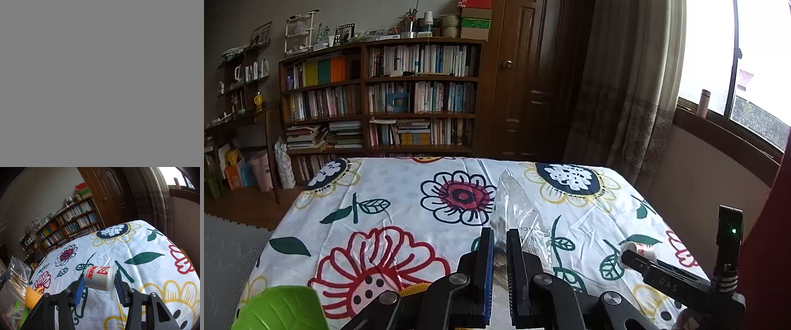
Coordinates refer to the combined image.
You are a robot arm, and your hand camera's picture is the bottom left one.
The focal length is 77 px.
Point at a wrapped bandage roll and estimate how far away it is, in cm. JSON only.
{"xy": [100, 277], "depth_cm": 9.8}
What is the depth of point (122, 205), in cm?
131.9
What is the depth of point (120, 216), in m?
1.458
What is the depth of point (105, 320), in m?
0.105
